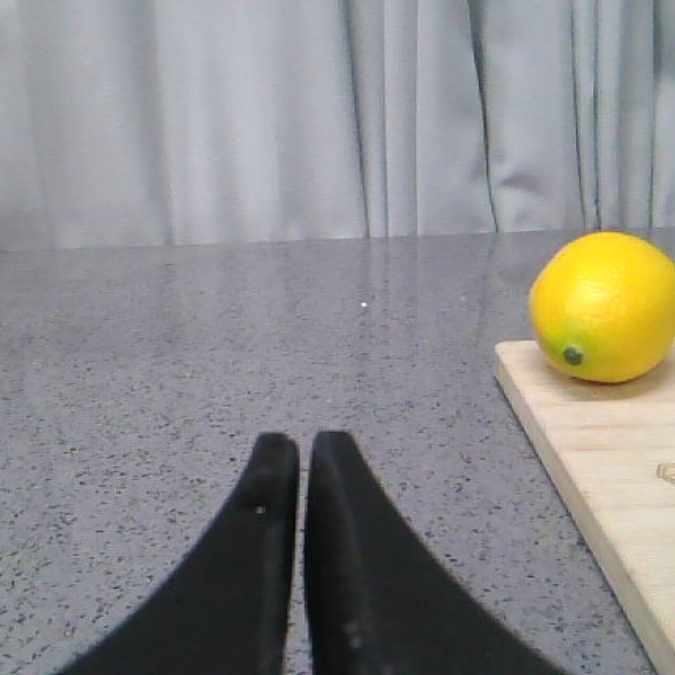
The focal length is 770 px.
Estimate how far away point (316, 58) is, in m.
0.705
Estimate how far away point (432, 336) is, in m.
0.494
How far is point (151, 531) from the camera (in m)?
0.308
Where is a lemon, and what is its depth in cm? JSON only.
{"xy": [606, 302], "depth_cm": 34.6}
